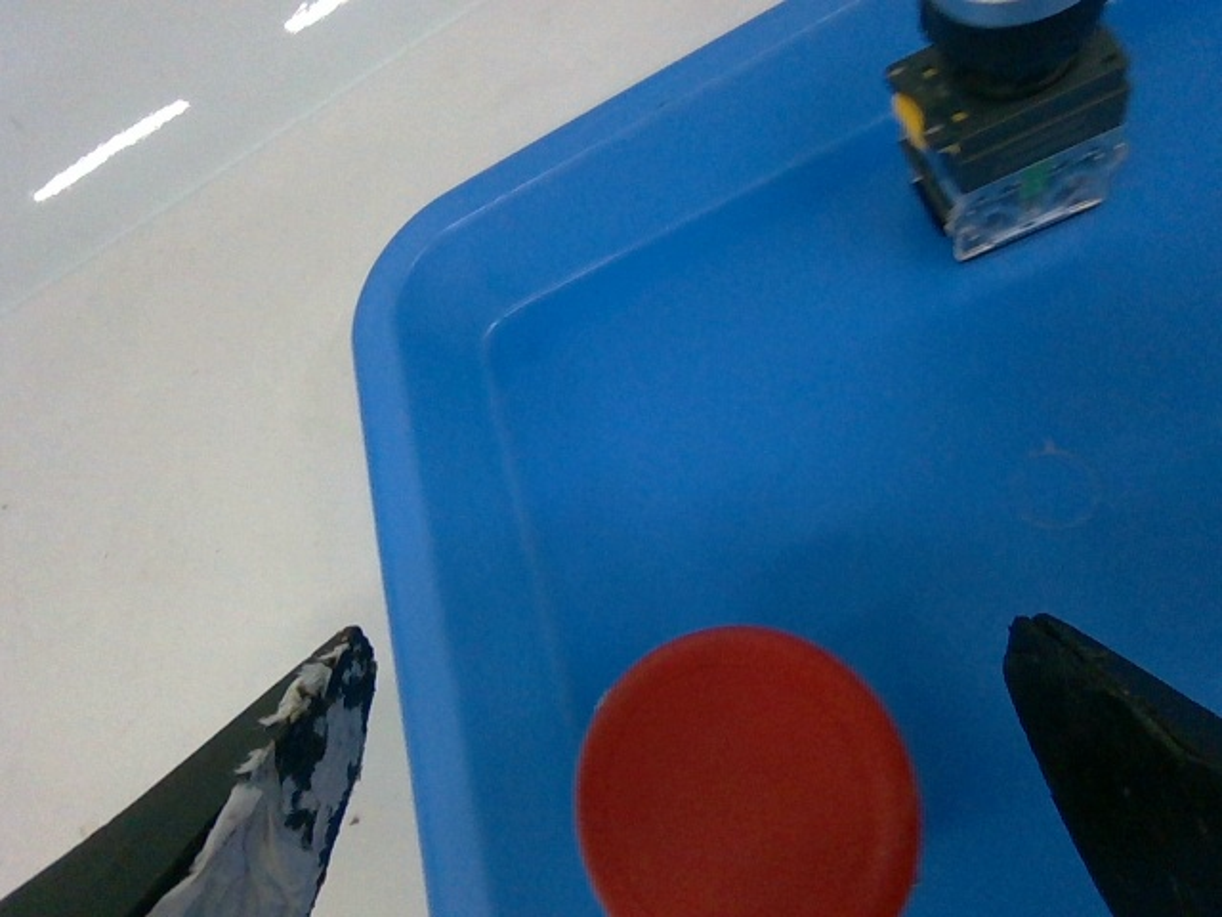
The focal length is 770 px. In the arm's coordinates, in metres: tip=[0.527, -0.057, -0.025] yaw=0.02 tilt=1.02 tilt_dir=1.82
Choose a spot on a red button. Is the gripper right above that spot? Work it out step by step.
Red button: at (751, 772)
Where the gripper would land: (688, 651)
Gap right in the picture ≈ 0.010 m
Gap up in the picture ≈ -0.016 m
Picture right, in the arm's axes = (cos(yaw), sin(yaw)) = (cos(0.02), sin(0.02)) = (1.000, 0.020)
Picture up, in the arm's axes = (-sin(yaw), cos(yaw)) = (-0.020, 1.000)
Move = gap right · picture right + gap up · picture up = 0.010 · (1.000, 0.020) + (-0.016) · (-0.020, 1.000) = (0.010, -0.016) m
Target = tip + move = (0.527, -0.057) + (0.010, -0.016) = (0.537, -0.073) m
Length of the move = √(0.010² + (-0.016)²) = 0.019 m
Lined up (within 0.02 m)? 0.019 < 0.02, so yes
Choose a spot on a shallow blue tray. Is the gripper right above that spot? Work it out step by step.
Shallow blue tray: at (390, 478)
Where the gripper would land: (688, 651)
Gap right in the picture ≈ -0.074 m
Gap up in the picture ≈ 0.052 m
Picture right, in the arm's axes = (cos(yaw), sin(yaw)) = (cos(0.02), sin(0.02)) = (1.000, 0.020)
Picture up, in the arm's axes = (-sin(yaw), cos(yaw)) = (-0.020, 1.000)
Move = gap right · picture right + gap up · picture up = -0.074 · (1.000, 0.020) + 0.052 · (-0.020, 1.000) = (-0.075, 0.051) m
Target = tip + move = (0.527, -0.057) + (-0.075, 0.051) = (0.452, -0.006) m
Length of the move = √((-0.075)² + 0.051²) = 0.091 m
Lined up (within 0.02 m)? 0.091 ≥ 0.02, so no
